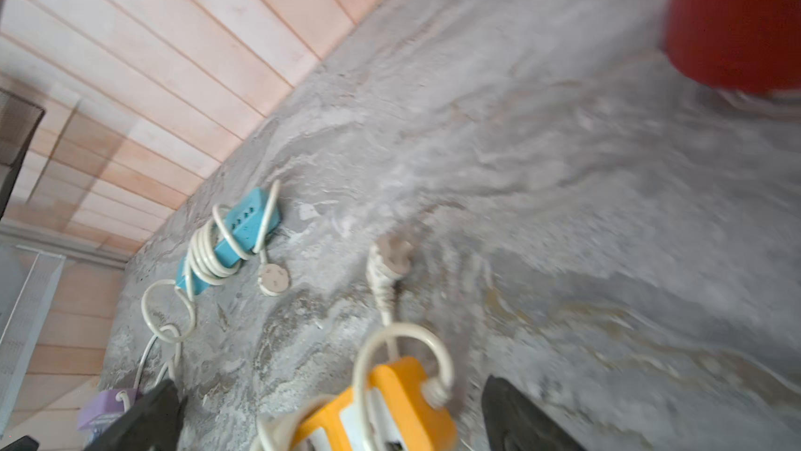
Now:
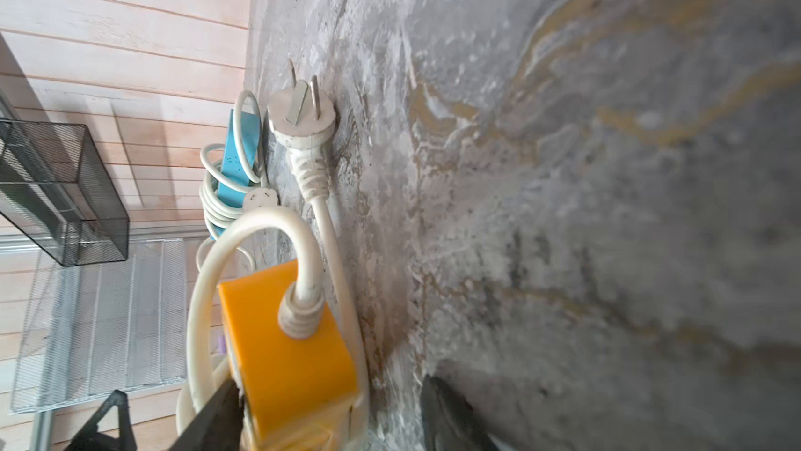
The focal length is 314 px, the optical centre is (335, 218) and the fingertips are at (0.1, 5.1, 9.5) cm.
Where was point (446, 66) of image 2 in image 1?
[513, 290]
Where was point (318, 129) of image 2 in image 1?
[401, 270]
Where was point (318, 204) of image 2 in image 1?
[389, 316]
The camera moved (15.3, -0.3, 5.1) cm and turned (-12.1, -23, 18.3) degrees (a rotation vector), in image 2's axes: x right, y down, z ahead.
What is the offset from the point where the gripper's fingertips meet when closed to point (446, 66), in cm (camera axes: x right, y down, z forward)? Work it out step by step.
In image 1: (513, 290)
Lens distortion: small
Corrected for the turn = (513, 290) rotated by (12.1, 23, -18.3) degrees = (750, 129)
Shift in x = 750 - 446 = 304 px
Pixels from centre = 750 - 335 = 415 px
Depth = (focal length × move right - pixels from centre × move ahead) / shift = (314 × 15.3 - 415 × 5.1) / 304 = (4804.2 - 2116.5) / 304 = 2687.7 / 304 = 8.8 cm
Right of the camera ≈ 3.1 cm
Down from the camera ≈ -4.0 cm
Offset = (right, down, depth) - fingertips = (3.1, -4.0, 8.8) - (0.1, 5.1, 9.5) = (3.0, -9.1, -0.7) cm
Is that point where the fingertips would close? no
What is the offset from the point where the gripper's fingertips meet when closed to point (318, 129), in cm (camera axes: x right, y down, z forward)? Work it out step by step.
In image 1: (401, 270)
Lens distortion: small
Corrected for the turn = (401, 270) rotated by (12.1, 23, -18.3) degrees = (556, 156)
Shift in x = 556 - 318 = 238 px
Pixels from centre = 556 - 335 = 221 px
Depth = (focal length × move right - pixels from centre × move ahead) / shift = (314 × 15.3 - 221 × 5.1) / 238 = (4804.2 - 1127.1) / 238 = 3677.1 / 238 = 15.4 cm
Right of the camera ≈ -0.8 cm
Down from the camera ≈ -4.1 cm
Offset = (right, down, depth) - fingertips = (-0.8, -4.1, 15.4) - (0.1, 5.1, 9.5) = (-0.9, -9.2, 5.9) cm
Is that point where the fingertips would close? no
